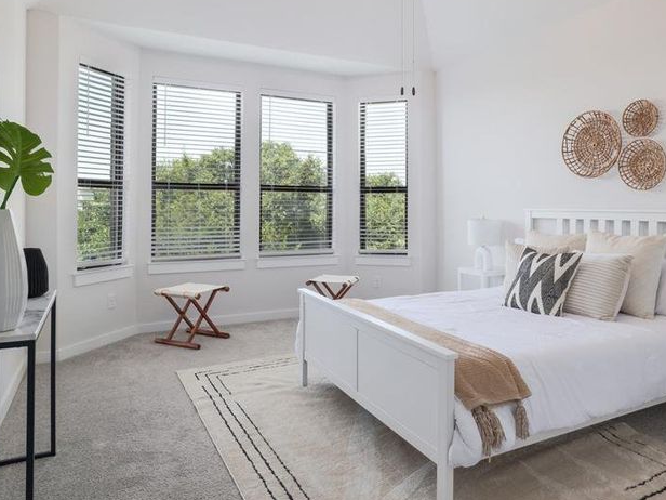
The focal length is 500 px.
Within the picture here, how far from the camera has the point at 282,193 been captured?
5445 mm

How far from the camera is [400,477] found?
2254 millimetres

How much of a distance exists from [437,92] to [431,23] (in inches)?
31.7

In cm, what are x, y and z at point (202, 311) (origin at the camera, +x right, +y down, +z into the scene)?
(-114, 53, 453)

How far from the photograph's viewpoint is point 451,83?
5.12 m

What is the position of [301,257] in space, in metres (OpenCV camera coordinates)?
(-0.34, 0.07, 5.54)

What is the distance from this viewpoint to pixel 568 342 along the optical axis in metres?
2.30

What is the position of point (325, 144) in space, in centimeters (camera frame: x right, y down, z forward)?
(-7, -120, 562)

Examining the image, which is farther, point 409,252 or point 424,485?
point 409,252

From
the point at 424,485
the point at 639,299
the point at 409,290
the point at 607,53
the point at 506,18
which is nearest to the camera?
the point at 424,485

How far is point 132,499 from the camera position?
2.19 meters

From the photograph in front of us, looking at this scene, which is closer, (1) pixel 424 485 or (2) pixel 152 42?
(1) pixel 424 485

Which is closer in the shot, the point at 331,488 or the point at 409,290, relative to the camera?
the point at 331,488

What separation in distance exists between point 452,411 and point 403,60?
413cm

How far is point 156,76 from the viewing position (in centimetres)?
483

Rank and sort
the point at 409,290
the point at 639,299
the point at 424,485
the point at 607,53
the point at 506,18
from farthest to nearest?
the point at 409,290 > the point at 506,18 > the point at 607,53 > the point at 639,299 > the point at 424,485

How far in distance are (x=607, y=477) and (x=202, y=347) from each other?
10.5ft

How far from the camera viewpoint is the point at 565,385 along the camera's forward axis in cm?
216

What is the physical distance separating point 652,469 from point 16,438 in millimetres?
3148

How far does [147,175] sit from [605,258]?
3998mm

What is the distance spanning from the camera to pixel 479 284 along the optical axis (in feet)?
15.3

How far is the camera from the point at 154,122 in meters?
4.86

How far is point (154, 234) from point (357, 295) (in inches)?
86.9
